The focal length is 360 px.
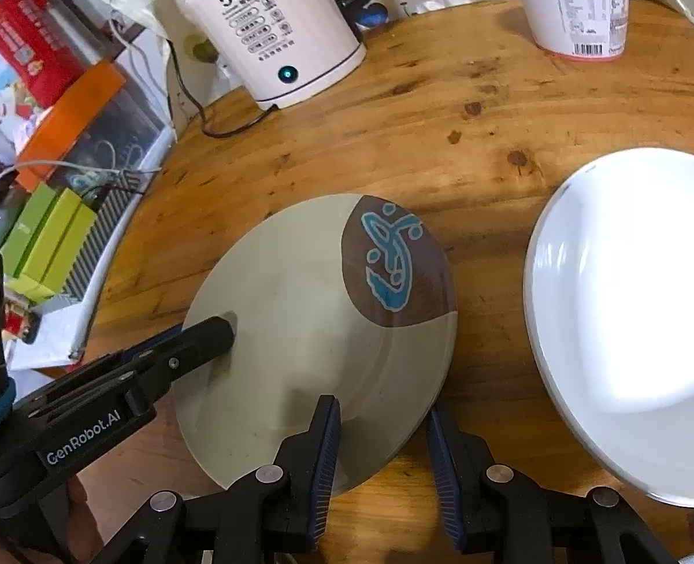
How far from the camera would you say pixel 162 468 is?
191mm

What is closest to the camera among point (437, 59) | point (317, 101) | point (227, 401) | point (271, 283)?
point (227, 401)

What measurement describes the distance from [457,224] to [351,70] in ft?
0.856

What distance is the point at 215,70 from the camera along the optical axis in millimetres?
523

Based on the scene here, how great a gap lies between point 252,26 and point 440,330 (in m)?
0.331

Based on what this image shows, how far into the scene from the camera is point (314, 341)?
0.150 meters

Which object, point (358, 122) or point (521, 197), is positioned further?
point (358, 122)

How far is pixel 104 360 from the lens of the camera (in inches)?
6.53

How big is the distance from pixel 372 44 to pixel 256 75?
14.9 centimetres

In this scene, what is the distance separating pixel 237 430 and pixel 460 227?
0.480 ft

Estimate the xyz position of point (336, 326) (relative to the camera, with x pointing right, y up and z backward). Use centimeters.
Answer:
(-0.4, -1.8, -14.8)

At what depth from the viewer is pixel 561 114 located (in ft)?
0.609

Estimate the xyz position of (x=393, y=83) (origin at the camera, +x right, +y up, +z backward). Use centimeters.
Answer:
(3.8, 18.2, -28.6)

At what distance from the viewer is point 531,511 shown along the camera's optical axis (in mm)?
54

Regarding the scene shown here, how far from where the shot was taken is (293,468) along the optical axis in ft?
0.260

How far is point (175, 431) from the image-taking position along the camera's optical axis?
19.9 centimetres

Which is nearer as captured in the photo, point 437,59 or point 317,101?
point 437,59

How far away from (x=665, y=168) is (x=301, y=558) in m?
0.217

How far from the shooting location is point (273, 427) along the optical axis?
0.137 meters

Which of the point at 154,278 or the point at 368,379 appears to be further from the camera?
the point at 154,278

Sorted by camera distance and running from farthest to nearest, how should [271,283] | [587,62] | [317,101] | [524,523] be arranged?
1. [317,101]
2. [587,62]
3. [271,283]
4. [524,523]

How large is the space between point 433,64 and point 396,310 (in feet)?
0.873

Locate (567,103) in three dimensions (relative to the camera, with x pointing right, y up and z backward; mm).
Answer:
(147, 128, -189)
